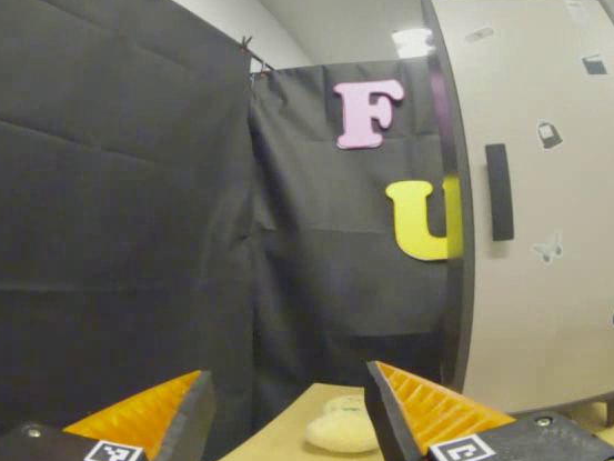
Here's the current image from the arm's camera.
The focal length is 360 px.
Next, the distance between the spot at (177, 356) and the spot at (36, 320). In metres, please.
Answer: 0.212 m
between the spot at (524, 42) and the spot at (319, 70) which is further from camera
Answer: the spot at (319, 70)
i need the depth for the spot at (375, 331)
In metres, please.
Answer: 0.539 m
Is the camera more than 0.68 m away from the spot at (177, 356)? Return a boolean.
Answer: false
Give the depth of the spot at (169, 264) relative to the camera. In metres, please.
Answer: 0.443 m
